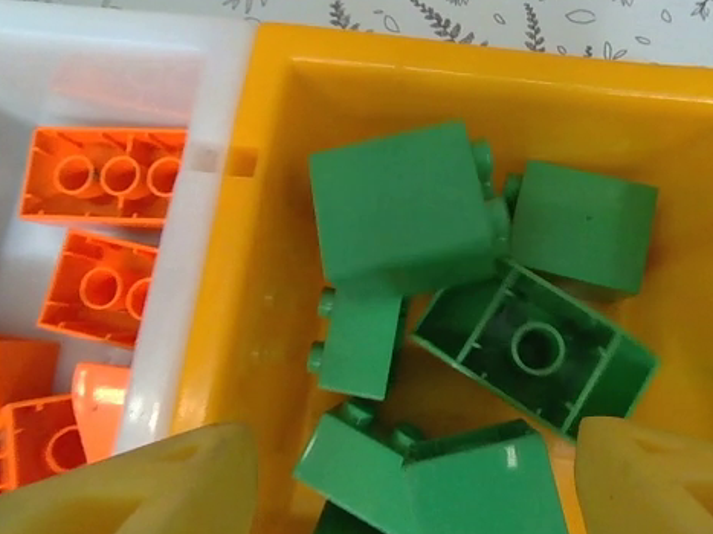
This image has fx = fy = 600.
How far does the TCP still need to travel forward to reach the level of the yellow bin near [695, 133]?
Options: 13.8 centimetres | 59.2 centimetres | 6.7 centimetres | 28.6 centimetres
6.7 centimetres
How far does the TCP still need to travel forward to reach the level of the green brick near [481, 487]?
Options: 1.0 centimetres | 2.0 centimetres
2.0 centimetres
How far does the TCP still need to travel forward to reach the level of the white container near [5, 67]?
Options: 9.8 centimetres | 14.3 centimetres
9.8 centimetres
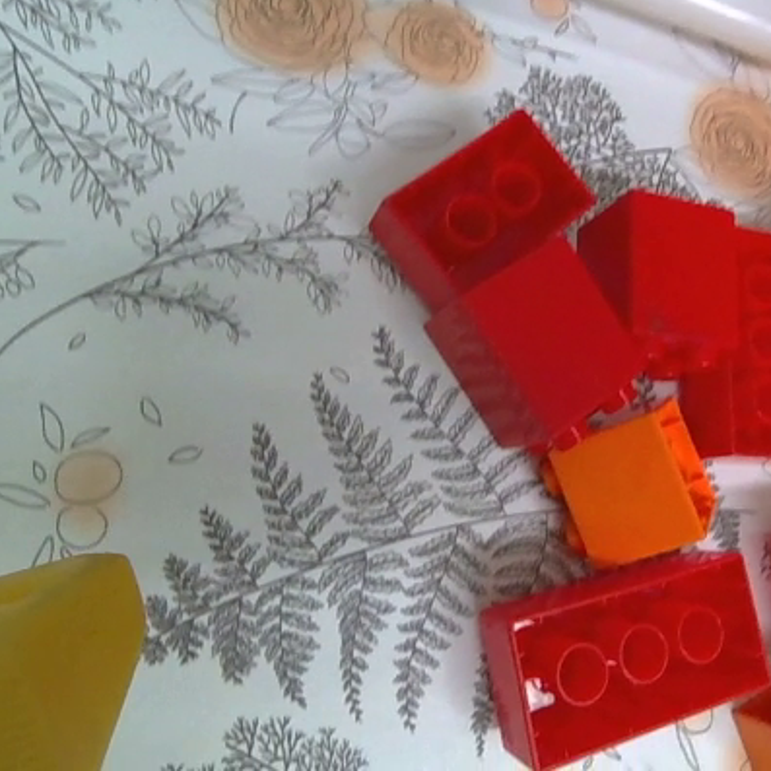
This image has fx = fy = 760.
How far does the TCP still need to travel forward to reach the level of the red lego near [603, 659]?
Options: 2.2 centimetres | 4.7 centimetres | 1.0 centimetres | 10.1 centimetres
4.7 centimetres
